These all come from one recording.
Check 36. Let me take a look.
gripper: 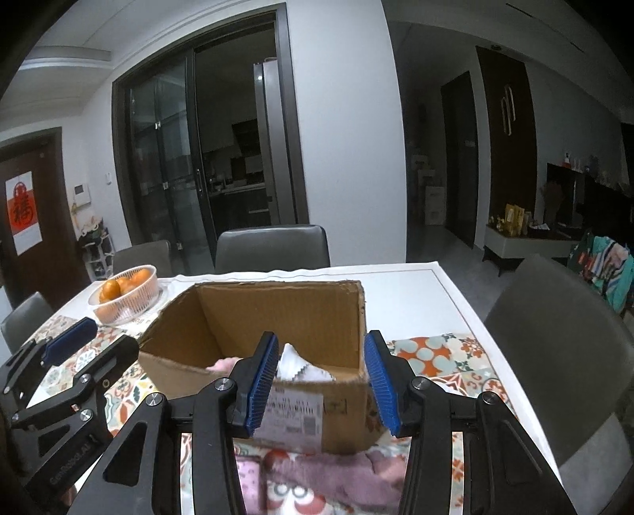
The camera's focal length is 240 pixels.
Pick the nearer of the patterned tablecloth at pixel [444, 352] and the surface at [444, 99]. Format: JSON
{"value": "patterned tablecloth at pixel [444, 352]"}

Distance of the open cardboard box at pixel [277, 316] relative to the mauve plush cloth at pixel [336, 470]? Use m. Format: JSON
{"value_m": 0.20}

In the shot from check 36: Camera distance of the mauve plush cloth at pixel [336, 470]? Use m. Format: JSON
{"value_m": 0.17}

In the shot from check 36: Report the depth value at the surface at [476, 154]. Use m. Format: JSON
{"value_m": 1.99}

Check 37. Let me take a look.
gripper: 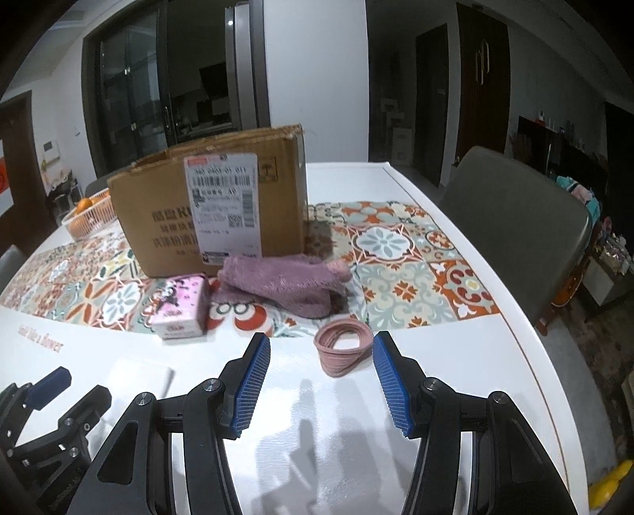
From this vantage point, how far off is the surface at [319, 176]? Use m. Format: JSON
{"value_m": 0.56}

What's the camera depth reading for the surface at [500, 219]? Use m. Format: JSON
{"value_m": 0.32}

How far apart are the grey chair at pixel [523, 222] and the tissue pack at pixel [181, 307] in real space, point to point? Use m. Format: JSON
{"value_m": 0.46}

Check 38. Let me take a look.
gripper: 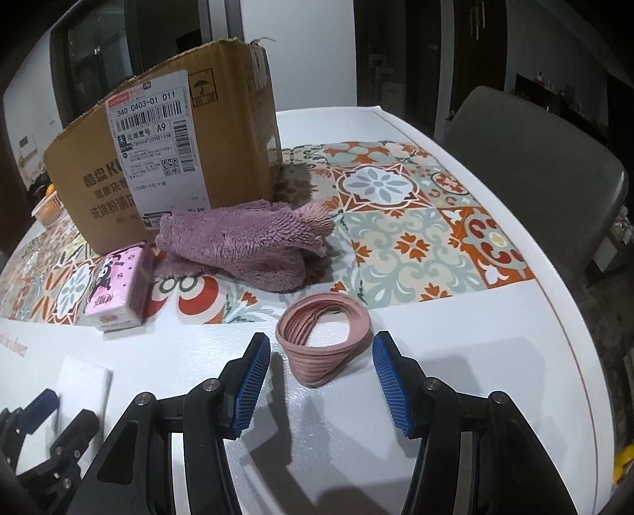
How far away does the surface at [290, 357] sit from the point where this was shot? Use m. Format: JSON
{"value_m": 0.11}

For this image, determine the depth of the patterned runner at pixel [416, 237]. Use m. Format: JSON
{"value_m": 0.18}

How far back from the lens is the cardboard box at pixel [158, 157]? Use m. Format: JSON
{"value_m": 0.13}

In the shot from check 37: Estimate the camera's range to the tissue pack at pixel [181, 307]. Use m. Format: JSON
{"value_m": 0.20}

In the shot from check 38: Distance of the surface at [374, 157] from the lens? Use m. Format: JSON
{"value_m": 0.28}

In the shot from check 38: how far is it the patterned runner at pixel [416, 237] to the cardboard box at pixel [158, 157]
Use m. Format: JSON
{"value_m": 0.20}

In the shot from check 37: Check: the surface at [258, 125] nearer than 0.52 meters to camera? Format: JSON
{"value": false}

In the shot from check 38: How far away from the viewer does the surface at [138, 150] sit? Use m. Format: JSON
{"value_m": 0.12}

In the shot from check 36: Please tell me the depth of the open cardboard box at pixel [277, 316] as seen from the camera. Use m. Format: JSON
{"value_m": 0.31}

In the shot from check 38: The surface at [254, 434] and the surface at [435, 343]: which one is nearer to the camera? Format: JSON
{"value": "surface at [254, 434]"}

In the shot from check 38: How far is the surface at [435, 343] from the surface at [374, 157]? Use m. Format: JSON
{"value_m": 0.25}

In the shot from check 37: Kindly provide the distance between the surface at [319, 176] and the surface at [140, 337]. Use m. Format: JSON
{"value_m": 0.50}

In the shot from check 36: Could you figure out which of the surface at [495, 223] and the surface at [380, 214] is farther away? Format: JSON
{"value": "surface at [495, 223]"}

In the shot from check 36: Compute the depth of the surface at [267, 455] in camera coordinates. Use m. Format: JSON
{"value_m": 0.22}

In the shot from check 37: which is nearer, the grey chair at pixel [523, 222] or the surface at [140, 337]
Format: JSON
{"value": "surface at [140, 337]"}

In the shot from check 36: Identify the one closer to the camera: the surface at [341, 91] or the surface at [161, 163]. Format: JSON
{"value": "surface at [341, 91]"}

